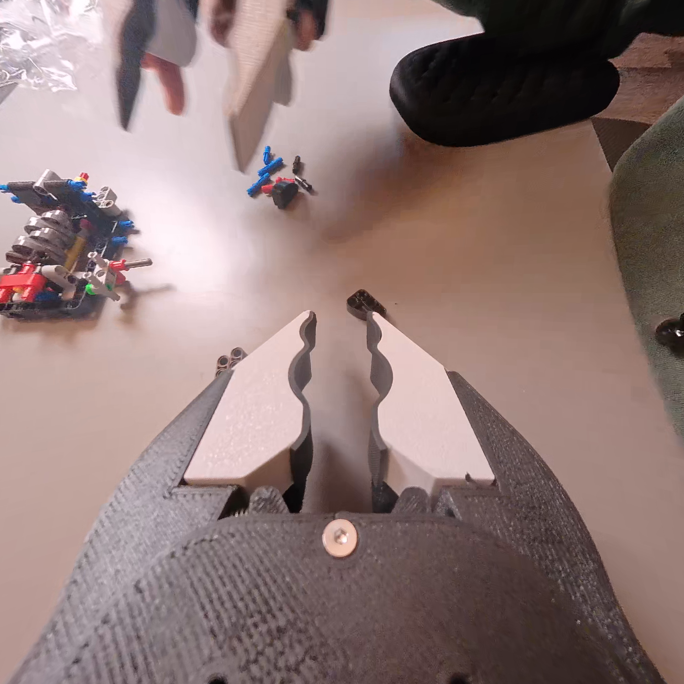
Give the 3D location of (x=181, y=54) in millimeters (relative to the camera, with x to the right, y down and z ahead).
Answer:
(-94, -168, 168)

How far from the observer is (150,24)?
140mm

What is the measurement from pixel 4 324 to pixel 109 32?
183 mm

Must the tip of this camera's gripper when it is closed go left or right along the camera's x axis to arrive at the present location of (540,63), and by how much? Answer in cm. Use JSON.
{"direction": "right", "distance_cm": 16.8}

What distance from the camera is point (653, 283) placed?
0.16m

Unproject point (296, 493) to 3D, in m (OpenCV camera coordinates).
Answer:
(-0.022, 0.075, 0.142)

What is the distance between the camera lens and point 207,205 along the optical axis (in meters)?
0.23

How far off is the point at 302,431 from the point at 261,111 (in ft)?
0.51

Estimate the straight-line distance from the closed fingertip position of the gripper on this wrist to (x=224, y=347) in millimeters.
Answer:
78

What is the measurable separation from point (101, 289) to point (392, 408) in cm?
19.4

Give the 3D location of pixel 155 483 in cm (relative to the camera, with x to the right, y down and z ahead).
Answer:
(-4.0, 3.1, 6.2)

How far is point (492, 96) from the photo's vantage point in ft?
0.76

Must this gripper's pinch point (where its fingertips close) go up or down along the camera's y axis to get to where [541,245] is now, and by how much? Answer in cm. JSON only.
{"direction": "up", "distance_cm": 5.2}

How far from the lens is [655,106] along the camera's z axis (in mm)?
1280

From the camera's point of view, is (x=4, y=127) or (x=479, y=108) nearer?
(x=479, y=108)

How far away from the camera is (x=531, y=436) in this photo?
148 mm

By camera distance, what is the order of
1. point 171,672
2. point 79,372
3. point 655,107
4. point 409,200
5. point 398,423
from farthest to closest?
point 655,107
point 409,200
point 79,372
point 398,423
point 171,672

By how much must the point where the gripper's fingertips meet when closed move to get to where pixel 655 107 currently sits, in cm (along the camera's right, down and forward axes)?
(139.1, -102.5, 112.1)

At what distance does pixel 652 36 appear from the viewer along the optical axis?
1620 mm

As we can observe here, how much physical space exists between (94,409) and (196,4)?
23.9 centimetres

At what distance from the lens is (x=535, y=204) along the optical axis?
0.689 ft

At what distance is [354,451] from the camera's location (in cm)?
15.0

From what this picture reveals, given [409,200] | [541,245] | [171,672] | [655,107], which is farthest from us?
[655,107]

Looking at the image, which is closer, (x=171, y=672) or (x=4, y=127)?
(x=171, y=672)

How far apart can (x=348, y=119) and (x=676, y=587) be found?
1.188ft

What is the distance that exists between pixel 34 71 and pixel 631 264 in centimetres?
57.6

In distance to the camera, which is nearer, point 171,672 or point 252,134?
point 171,672
